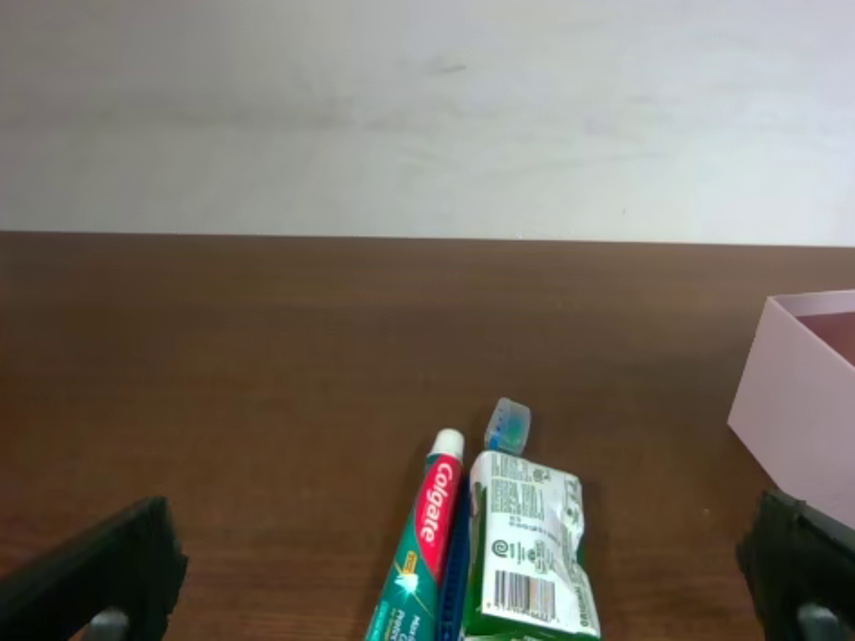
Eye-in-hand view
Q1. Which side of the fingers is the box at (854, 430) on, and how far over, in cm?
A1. Right 17.2 cm.

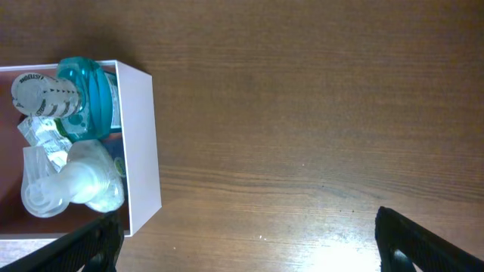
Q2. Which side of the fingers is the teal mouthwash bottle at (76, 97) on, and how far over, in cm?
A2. Left 13.6 cm.

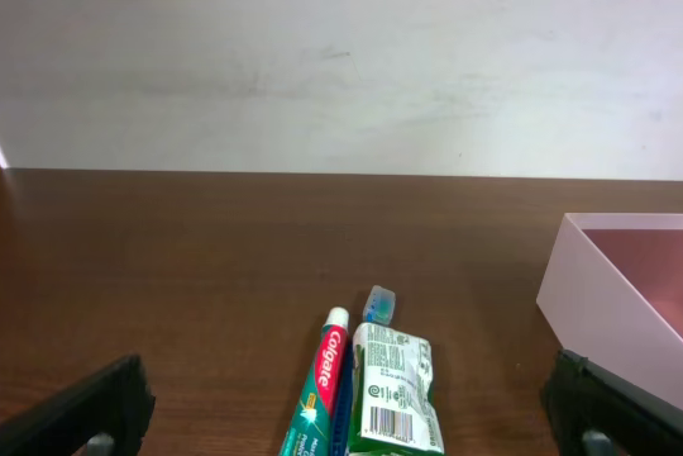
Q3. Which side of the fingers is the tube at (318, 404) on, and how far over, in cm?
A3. Left 2.1 cm.

